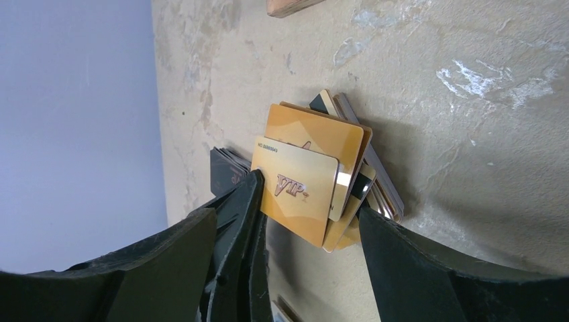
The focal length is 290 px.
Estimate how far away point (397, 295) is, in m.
0.094
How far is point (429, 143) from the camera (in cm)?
14.9
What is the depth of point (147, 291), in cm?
7.7
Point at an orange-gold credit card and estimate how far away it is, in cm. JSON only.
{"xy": [299, 171], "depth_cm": 18.5}
